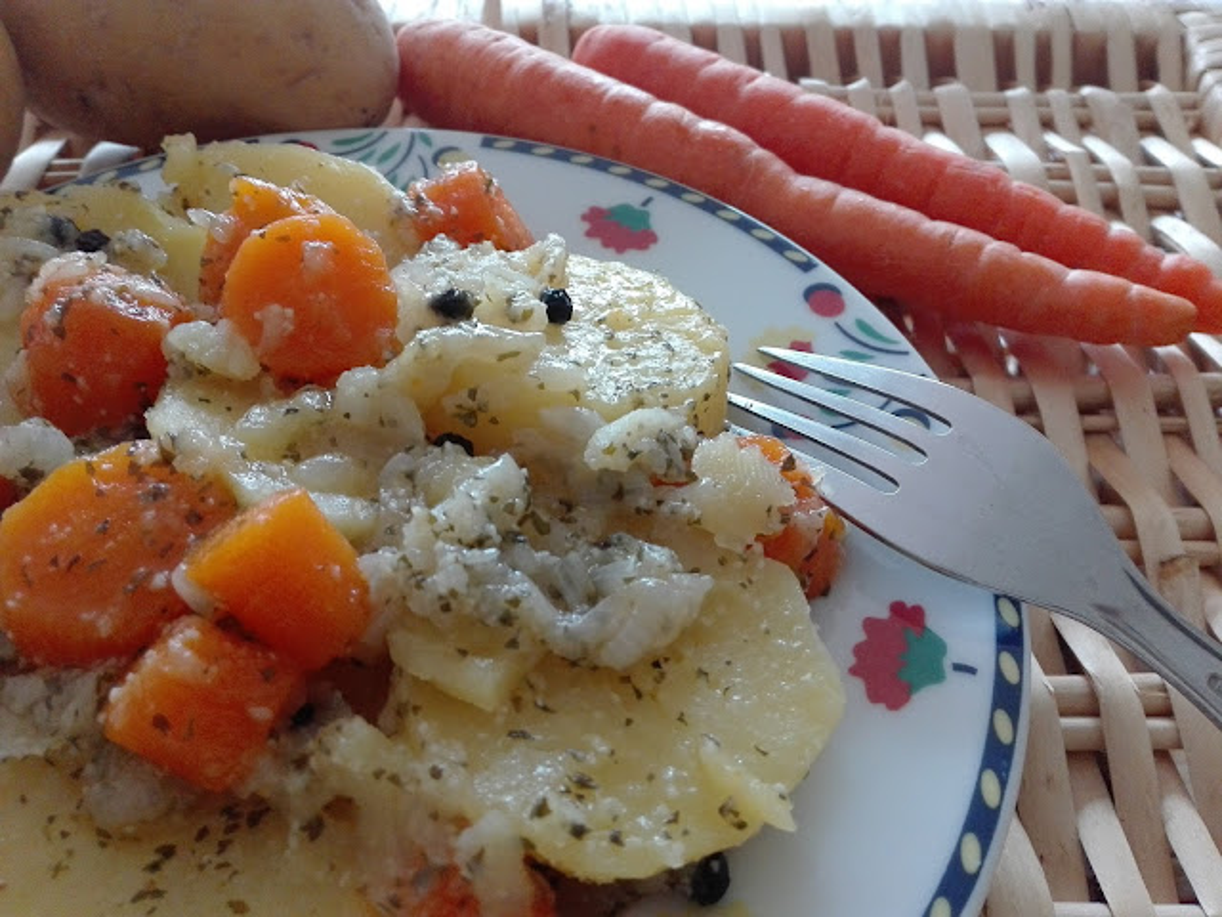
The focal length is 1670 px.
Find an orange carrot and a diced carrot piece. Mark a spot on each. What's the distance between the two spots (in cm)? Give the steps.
Orange carrot: at (770, 191), depth ≈ 34.6 cm
Diced carrot piece: at (201, 703), depth ≈ 21.7 cm
Difference in the image plane ≈ 12.2 cm
Depth difference = 34.6 − 21.7 = 12.9 cm
Distance = √(difference in the image plane² + depth difference²) = √(12.2² + 12.9²) = 17.8 cm
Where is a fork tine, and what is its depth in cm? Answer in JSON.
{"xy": [842, 407], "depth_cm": 27.3}
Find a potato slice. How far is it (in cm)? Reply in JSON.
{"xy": [648, 736], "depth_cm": 22.1}
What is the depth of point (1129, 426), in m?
0.31
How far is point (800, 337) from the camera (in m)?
0.29
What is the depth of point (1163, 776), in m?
0.26
